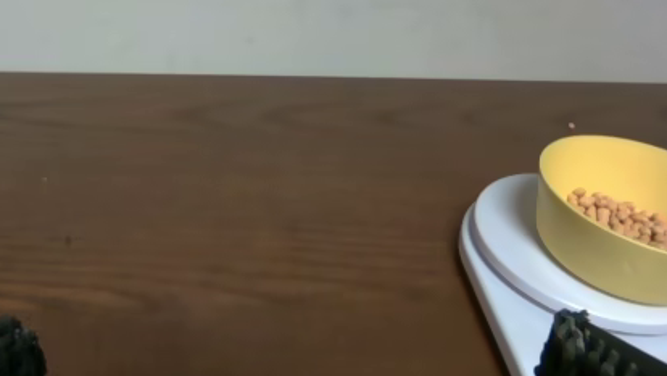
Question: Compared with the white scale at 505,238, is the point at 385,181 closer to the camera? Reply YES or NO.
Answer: NO

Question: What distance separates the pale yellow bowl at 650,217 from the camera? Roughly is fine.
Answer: Estimated at 355 mm.

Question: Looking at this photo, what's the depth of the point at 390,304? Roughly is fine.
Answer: Its depth is about 330 mm.

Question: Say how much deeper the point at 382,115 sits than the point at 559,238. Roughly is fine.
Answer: Roughly 238 mm farther from the camera.

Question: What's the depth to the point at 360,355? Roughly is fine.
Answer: The point at 360,355 sits about 297 mm away.

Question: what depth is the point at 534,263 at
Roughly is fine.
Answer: The camera is 320 mm from the point at 534,263.

